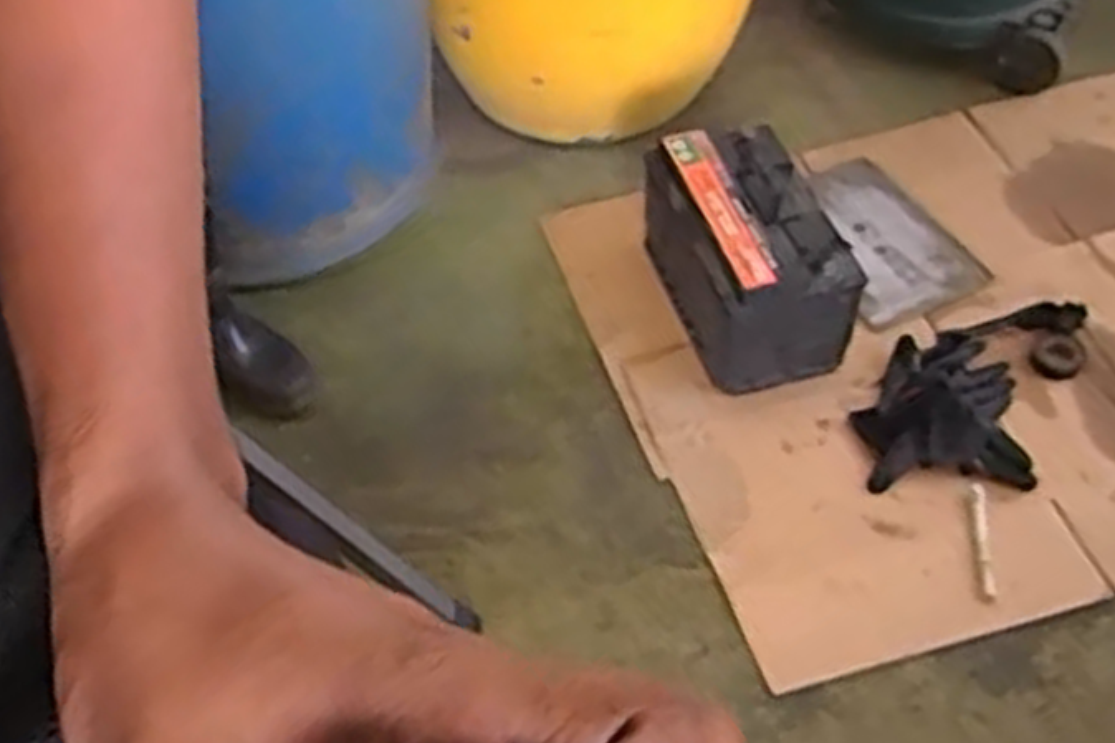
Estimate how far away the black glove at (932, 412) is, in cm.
156.3
